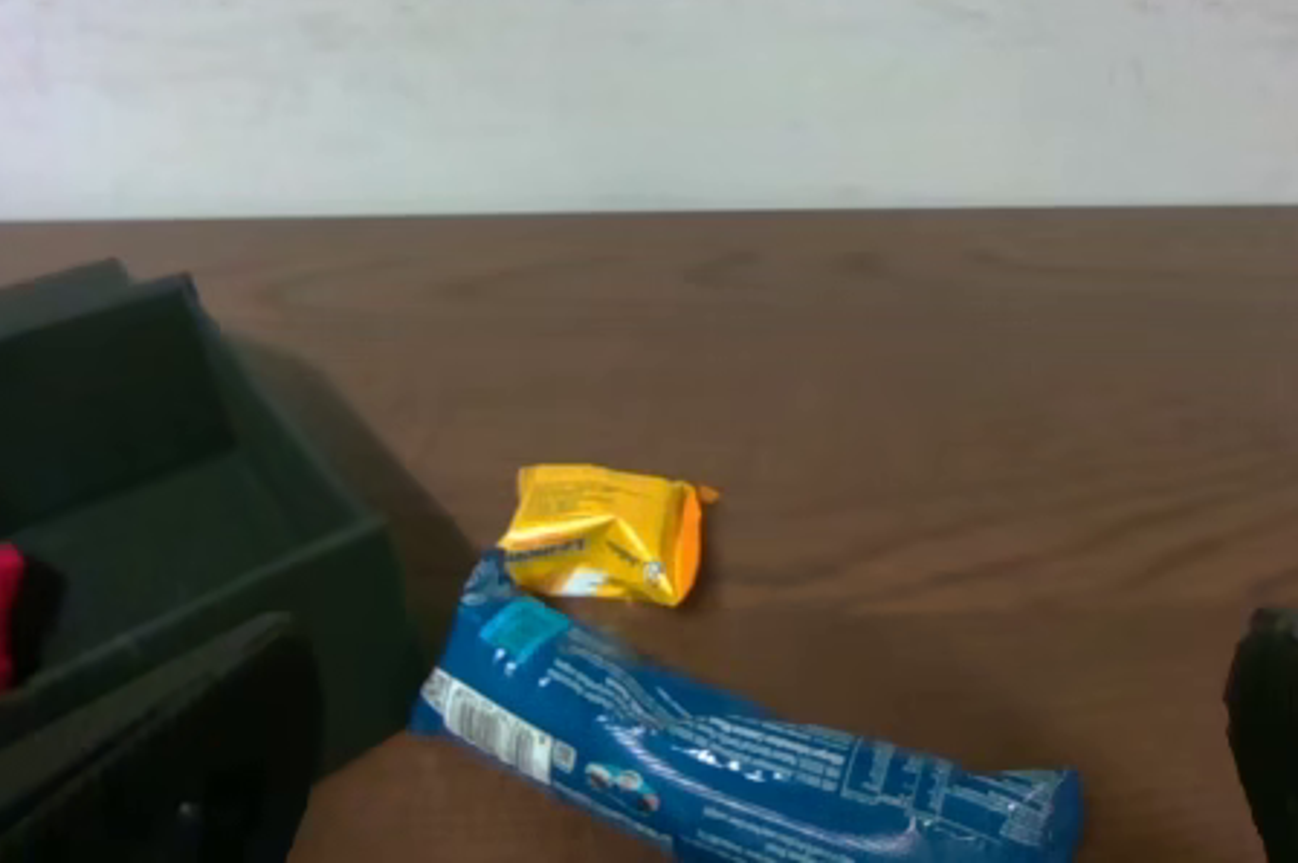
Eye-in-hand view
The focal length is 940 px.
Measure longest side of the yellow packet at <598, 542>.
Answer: About 61mm.
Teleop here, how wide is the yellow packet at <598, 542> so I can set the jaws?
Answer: About 41mm.
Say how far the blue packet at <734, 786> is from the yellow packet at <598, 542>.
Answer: About 106mm.
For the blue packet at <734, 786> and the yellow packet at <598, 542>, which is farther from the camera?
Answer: The yellow packet.
